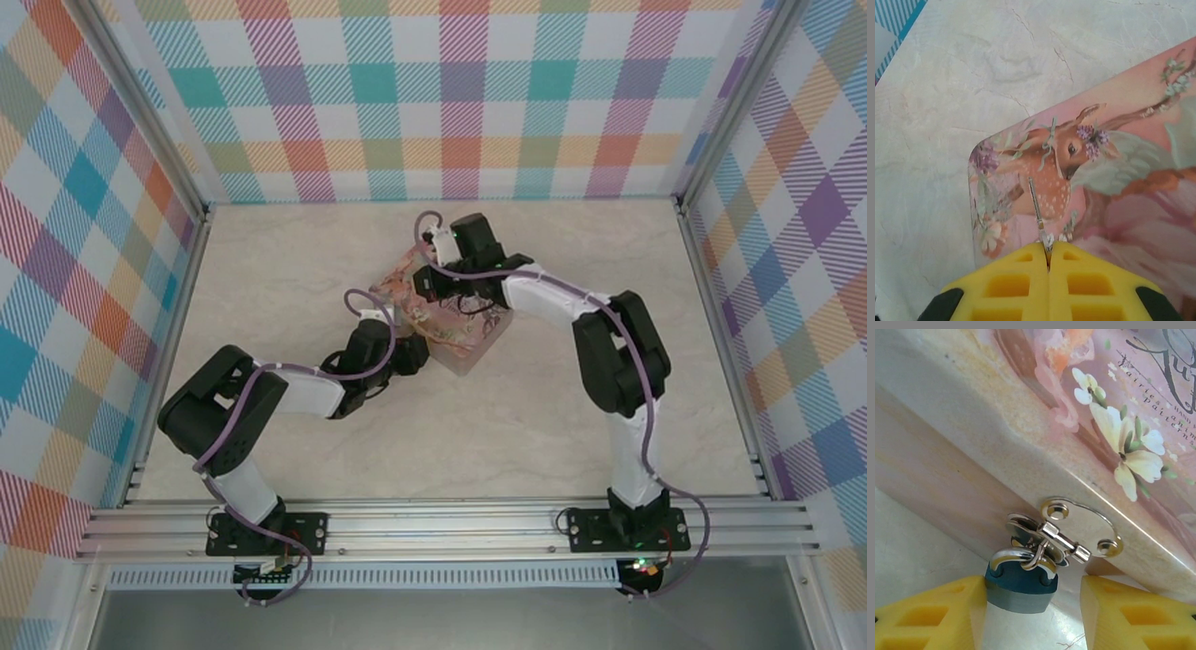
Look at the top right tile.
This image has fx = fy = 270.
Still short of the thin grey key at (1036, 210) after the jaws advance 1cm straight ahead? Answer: Yes.
